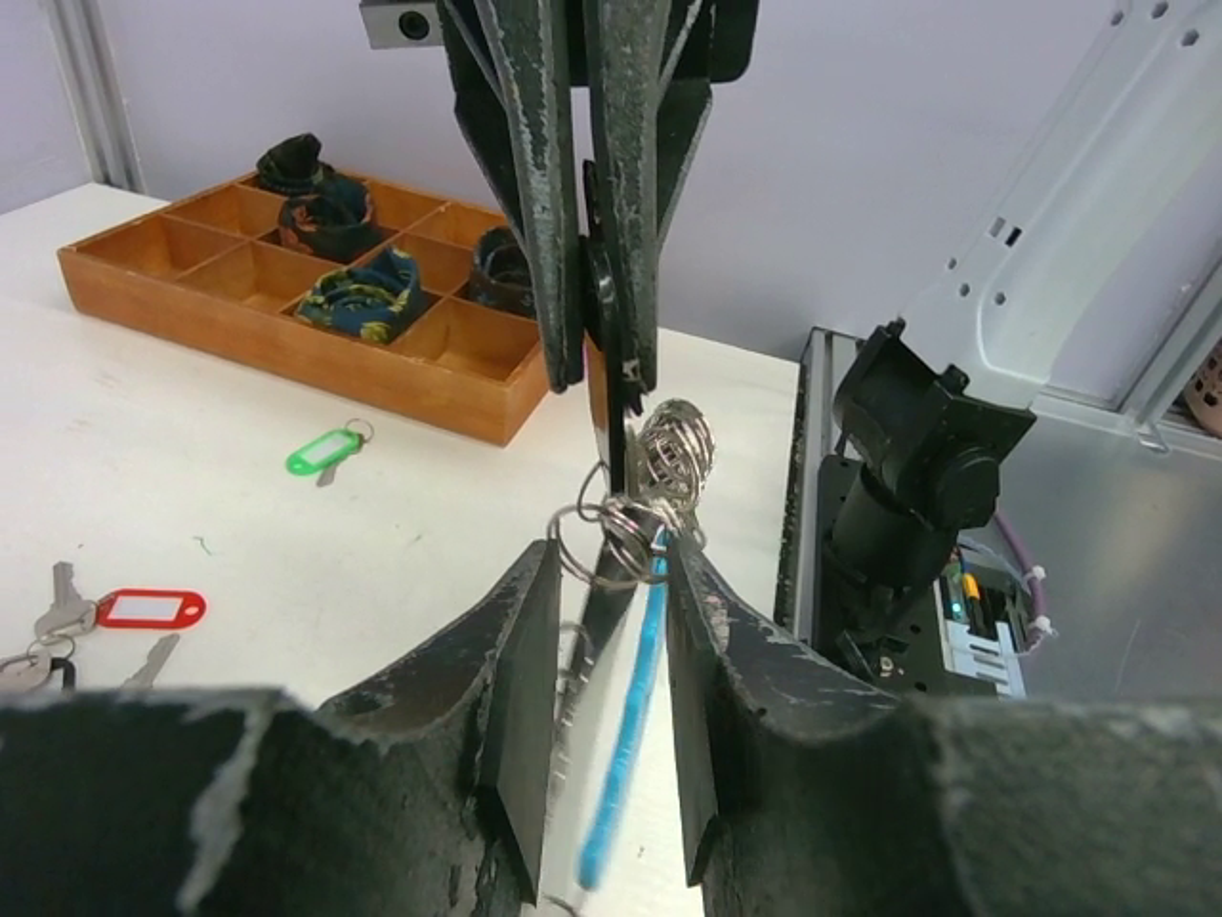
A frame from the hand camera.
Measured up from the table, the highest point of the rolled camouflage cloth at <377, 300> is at 0.071 meters.
